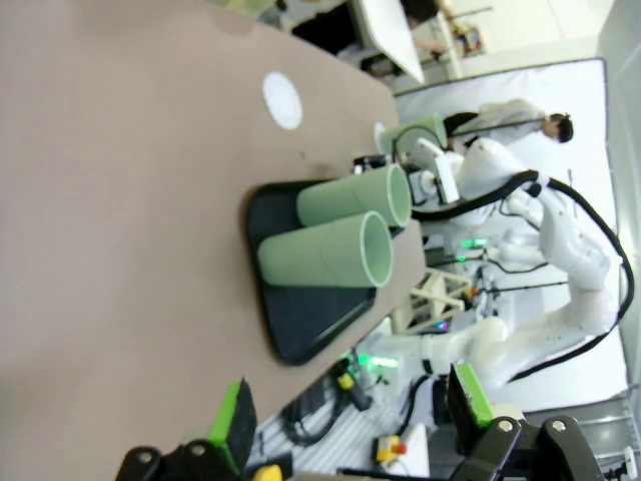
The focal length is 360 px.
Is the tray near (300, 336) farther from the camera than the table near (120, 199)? yes
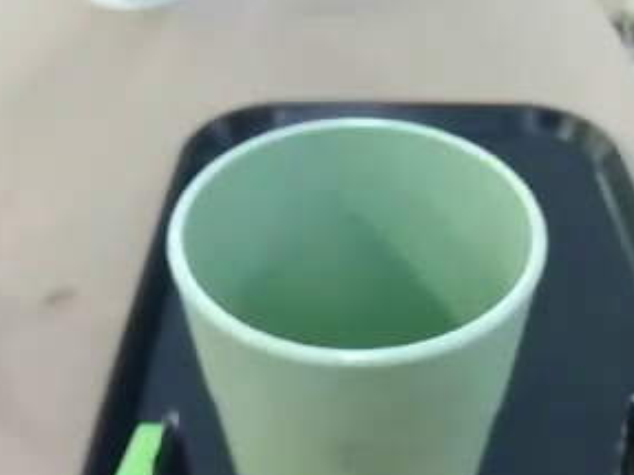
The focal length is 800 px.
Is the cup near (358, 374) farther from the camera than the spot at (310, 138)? no
